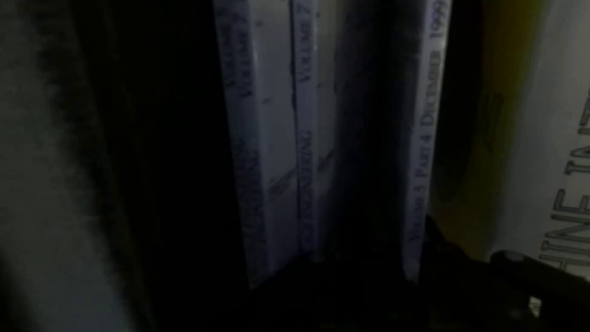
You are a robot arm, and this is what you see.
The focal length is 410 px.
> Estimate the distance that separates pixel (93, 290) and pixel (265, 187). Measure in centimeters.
4.3 cm
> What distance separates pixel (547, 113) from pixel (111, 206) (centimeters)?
11.2 cm
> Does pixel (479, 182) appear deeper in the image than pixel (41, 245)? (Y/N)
Y
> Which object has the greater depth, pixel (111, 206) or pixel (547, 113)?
pixel (547, 113)
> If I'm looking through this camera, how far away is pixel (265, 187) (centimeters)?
10.3 cm
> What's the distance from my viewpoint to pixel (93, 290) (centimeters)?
8.0 cm
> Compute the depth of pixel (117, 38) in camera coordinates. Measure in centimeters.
6.6 cm
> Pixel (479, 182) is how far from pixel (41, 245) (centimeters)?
12.8 cm
